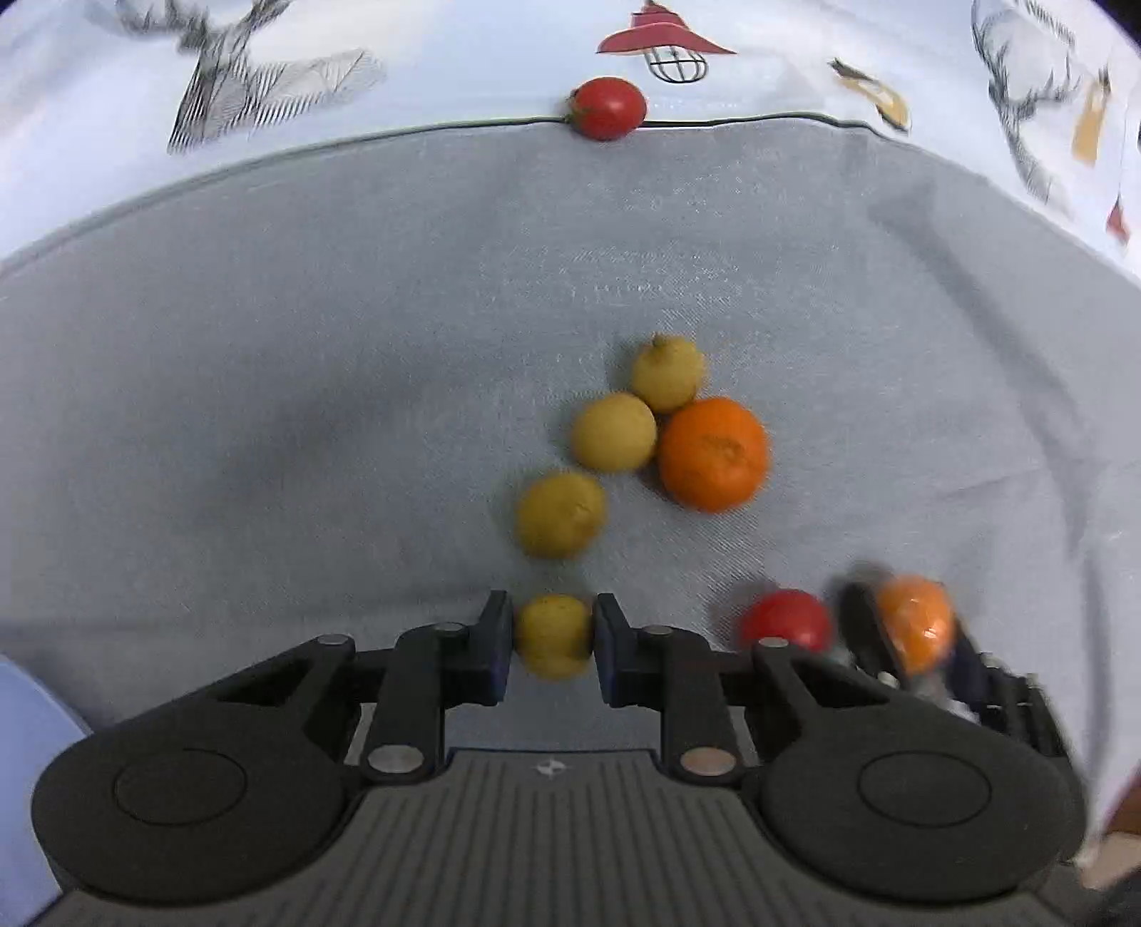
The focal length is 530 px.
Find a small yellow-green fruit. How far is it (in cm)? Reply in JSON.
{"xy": [671, 365], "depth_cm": 16.4}
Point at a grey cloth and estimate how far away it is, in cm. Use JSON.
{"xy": [287, 391], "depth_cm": 16.5}
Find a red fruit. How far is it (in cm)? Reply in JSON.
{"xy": [607, 108], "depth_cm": 18.0}
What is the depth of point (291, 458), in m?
0.16
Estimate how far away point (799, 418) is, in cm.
18.4
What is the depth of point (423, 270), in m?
0.18
